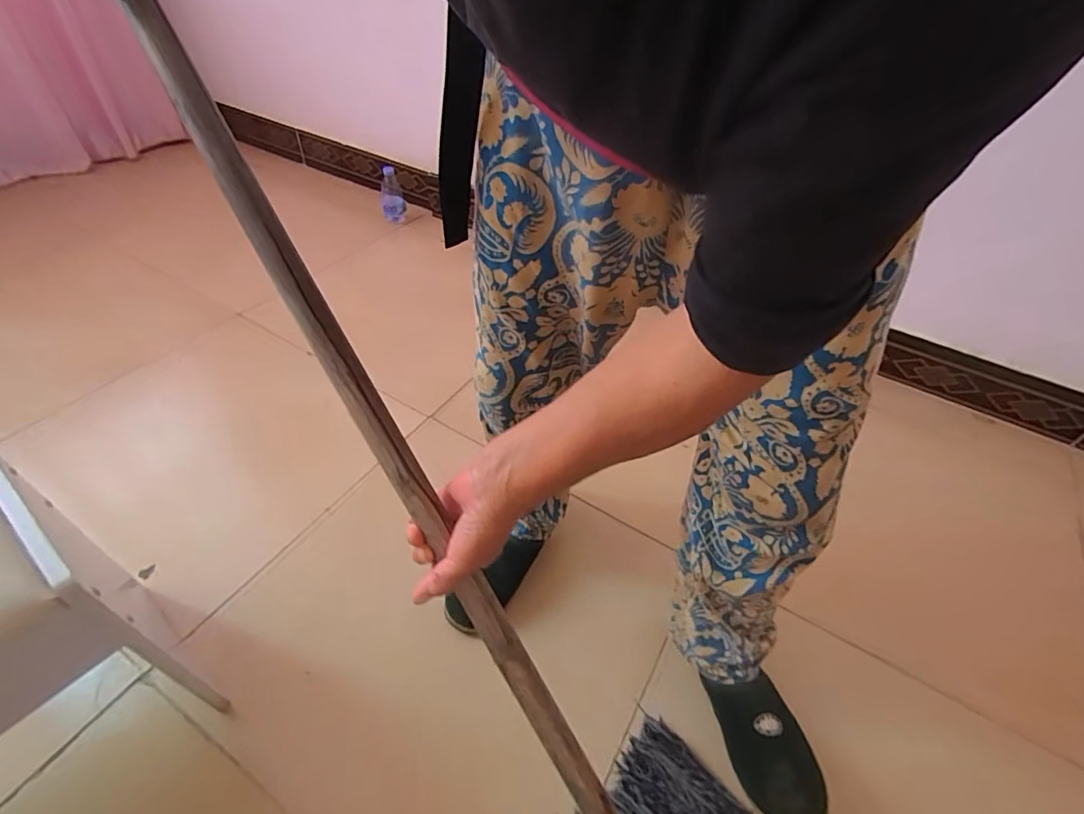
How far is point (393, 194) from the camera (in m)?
1.603
